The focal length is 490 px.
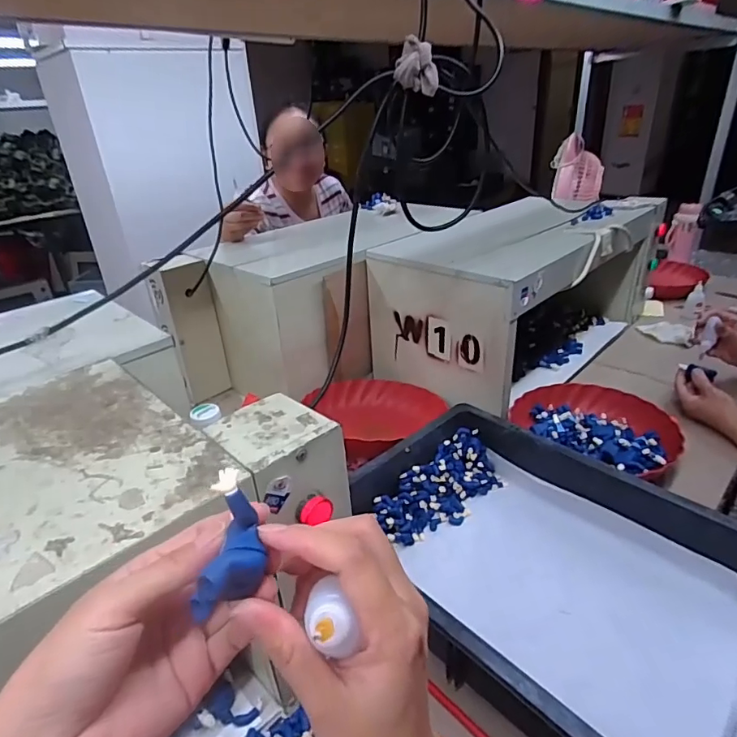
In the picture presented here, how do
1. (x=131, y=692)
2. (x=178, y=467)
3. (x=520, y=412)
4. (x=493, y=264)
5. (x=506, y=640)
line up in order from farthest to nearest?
(x=520, y=412)
(x=493, y=264)
(x=506, y=640)
(x=178, y=467)
(x=131, y=692)

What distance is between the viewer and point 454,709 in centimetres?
45.5

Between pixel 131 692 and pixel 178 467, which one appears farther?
pixel 178 467

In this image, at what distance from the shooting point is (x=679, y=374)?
0.862 meters

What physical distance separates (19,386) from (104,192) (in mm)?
1577

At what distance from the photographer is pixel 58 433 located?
0.412 m

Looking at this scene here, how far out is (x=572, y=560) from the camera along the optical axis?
0.576m

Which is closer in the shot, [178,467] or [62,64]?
[178,467]

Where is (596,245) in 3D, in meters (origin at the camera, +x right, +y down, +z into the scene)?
(0.401, -0.216, 0.864)

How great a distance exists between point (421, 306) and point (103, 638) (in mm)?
702

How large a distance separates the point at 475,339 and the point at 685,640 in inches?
17.82

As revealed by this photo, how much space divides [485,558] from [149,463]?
426 millimetres

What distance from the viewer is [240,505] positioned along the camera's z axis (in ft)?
0.689

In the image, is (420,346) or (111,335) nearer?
(111,335)

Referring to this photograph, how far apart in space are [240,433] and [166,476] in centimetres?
6.6

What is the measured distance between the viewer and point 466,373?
81.3 centimetres

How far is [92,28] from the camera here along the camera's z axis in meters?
1.504

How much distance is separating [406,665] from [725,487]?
0.692 metres

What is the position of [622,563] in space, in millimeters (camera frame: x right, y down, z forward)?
(287, 221, 556)

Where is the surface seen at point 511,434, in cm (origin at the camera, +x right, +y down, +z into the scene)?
(20.3, 9.4, 69.5)

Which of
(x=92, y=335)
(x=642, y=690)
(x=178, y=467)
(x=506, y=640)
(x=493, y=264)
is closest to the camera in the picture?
(x=178, y=467)

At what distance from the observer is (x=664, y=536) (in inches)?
22.25

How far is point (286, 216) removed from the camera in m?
1.382
